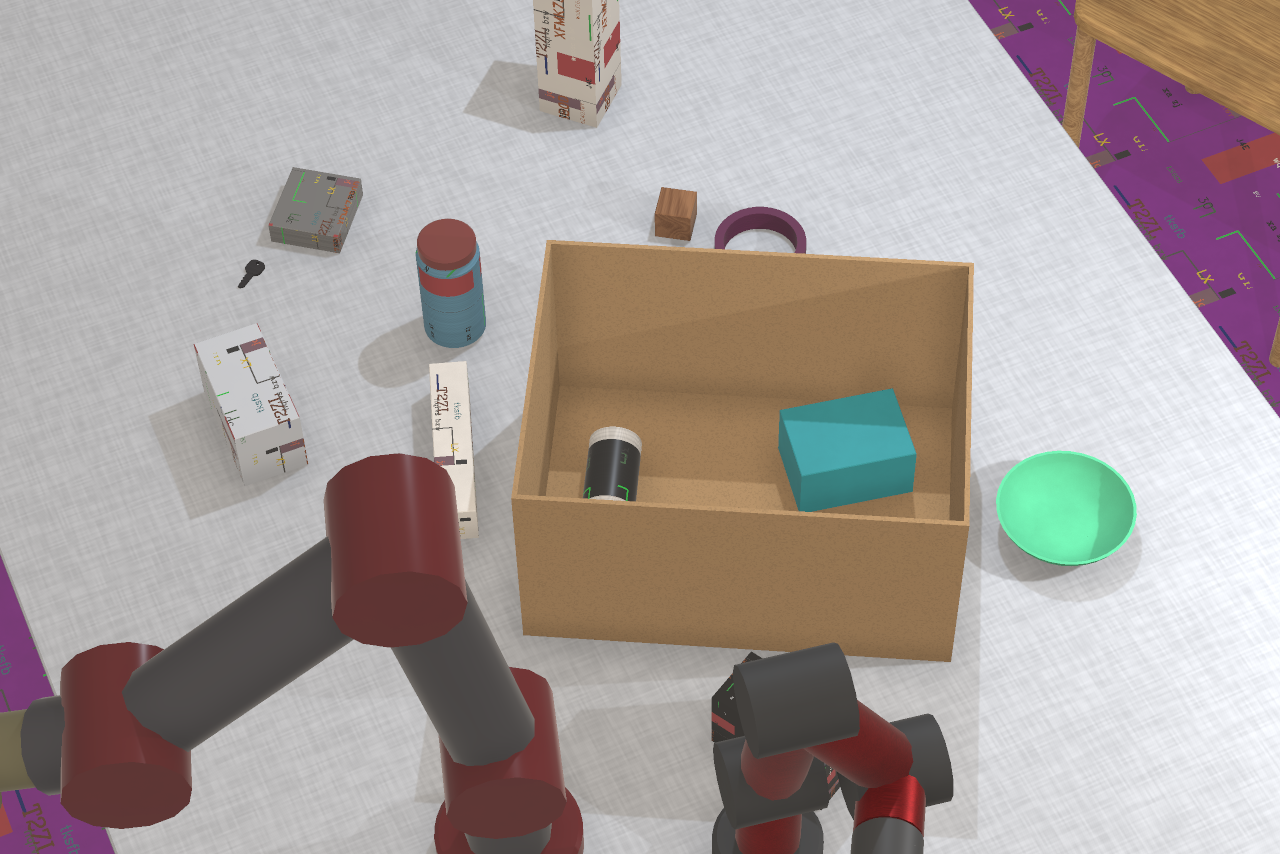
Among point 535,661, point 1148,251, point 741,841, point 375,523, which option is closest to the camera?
point 375,523

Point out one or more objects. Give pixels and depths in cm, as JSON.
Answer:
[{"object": "box", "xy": [316, 210], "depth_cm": 294.2}]

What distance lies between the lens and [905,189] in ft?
9.789

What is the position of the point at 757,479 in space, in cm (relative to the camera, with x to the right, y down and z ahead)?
(11.4, 5.1, 275.5)

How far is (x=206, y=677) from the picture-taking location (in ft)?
7.028

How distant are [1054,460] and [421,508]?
846 mm

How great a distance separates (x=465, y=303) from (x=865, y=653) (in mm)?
537

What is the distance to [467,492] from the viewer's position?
269.8 cm

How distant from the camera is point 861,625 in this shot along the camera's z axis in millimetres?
2592

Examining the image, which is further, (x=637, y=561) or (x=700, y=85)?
(x=700, y=85)

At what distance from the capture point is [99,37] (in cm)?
313.8

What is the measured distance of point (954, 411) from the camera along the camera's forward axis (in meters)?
2.747

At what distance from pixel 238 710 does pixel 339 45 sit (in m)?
1.155

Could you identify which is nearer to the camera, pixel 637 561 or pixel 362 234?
pixel 637 561

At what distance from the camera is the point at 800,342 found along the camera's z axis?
274.1 centimetres

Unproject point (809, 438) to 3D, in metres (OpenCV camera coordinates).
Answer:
(0.162, 0.011, 2.705)

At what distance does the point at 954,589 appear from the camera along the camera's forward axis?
2533 mm

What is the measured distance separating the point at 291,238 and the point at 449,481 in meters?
0.851
